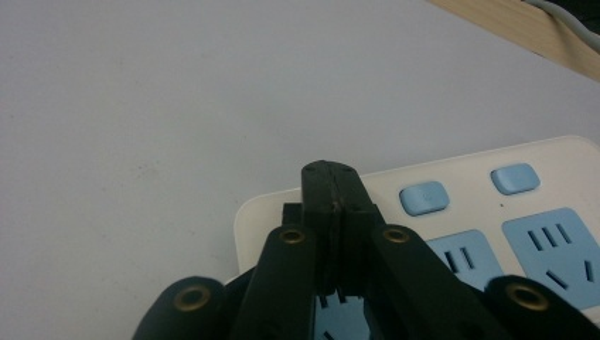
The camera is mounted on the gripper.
**What is the true 3D distance from the spot at pixel x=353, y=208 to the spot at pixel x=231, y=250? Answer in m.**
0.08

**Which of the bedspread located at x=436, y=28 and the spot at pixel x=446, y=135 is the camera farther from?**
bedspread not visible

